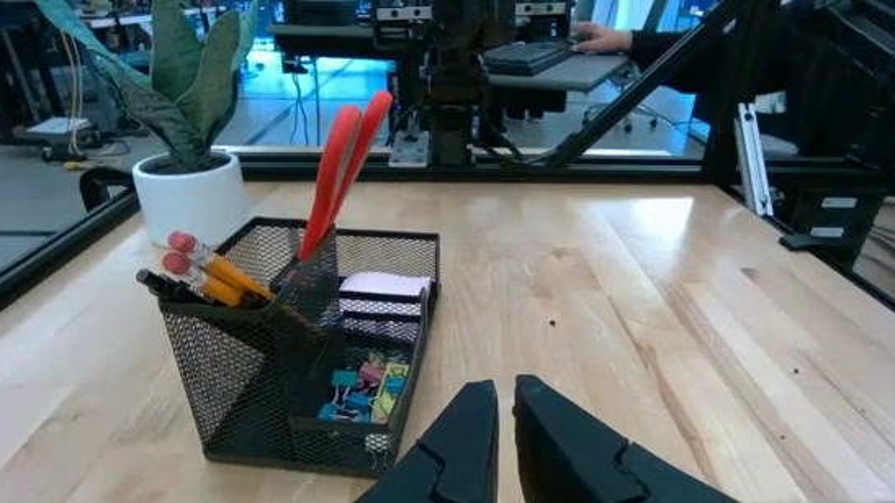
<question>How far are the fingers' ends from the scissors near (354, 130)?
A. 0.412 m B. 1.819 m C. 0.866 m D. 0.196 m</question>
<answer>D</answer>
